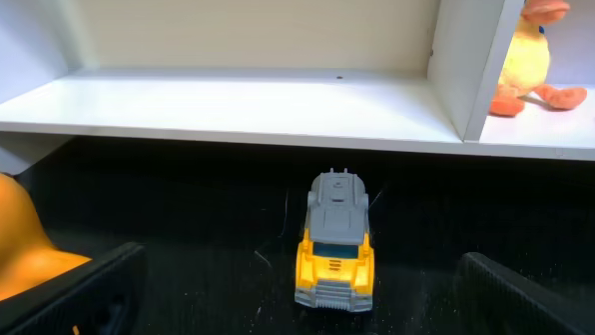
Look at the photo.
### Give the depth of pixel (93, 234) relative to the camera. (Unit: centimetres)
Roughly 32.4 centimetres

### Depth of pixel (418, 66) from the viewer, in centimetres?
Roughly 44.1 centimetres

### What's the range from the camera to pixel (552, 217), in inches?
Roughly 13.2 inches

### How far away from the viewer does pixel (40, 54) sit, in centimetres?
Roughly 43.9 centimetres

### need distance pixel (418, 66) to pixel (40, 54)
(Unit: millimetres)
Roughly 527 millimetres

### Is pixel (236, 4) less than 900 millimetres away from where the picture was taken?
Yes

